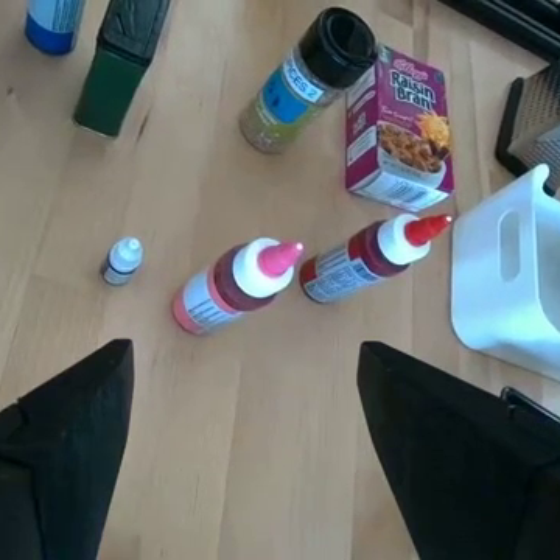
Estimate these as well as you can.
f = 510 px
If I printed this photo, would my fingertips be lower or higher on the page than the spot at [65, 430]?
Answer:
higher
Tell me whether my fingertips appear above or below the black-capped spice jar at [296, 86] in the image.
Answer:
below
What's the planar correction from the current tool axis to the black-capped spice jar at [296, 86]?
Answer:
right by 0.047 m; up by 0.056 m
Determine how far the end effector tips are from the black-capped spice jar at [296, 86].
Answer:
0.262 m
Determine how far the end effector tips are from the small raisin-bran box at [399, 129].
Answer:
0.342 m
